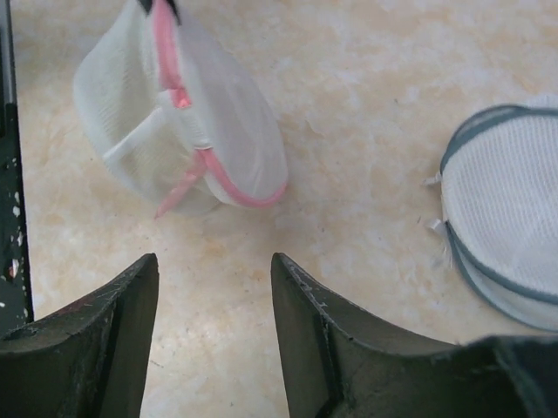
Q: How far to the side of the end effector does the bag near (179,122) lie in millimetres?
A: 19 left
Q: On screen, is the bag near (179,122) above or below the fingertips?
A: Above.
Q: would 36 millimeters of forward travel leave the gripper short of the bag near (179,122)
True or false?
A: True.
